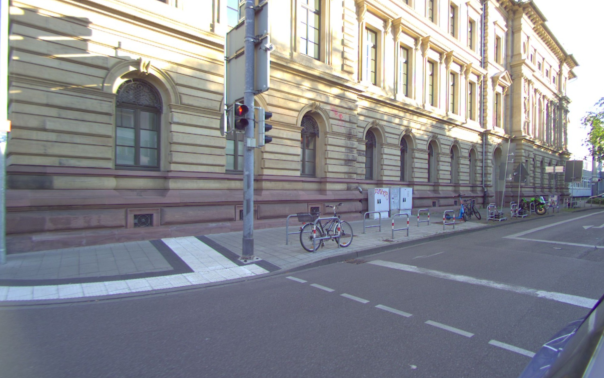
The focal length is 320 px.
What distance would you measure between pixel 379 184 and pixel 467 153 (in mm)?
10030

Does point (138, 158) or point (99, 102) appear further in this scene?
point (138, 158)

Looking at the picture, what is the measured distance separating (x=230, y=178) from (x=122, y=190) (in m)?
3.21

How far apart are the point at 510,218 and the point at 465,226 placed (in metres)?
5.24

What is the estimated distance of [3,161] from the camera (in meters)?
5.83

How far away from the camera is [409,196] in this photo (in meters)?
16.5

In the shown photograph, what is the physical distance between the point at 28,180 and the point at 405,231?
10408mm

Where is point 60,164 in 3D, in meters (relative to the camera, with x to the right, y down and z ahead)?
(-5.55, -0.54, 7.25)

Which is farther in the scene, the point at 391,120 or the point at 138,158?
the point at 391,120

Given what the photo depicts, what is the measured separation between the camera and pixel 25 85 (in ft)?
22.4

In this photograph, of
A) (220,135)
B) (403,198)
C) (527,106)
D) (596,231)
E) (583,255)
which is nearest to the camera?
(583,255)

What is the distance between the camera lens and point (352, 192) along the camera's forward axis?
13.7 meters

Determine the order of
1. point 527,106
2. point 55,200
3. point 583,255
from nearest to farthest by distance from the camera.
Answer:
point 55,200, point 583,255, point 527,106

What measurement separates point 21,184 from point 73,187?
35.8 inches

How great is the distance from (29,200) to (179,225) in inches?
130

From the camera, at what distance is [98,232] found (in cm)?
760

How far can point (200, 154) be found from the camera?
937 cm

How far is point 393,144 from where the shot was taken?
16594 millimetres

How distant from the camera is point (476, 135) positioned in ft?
77.3

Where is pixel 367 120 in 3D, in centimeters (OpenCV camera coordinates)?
(309, -310, 1513)

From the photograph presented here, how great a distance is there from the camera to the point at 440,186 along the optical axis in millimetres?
20022

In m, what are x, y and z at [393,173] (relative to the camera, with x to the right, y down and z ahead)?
(4.73, -0.79, 16.59)
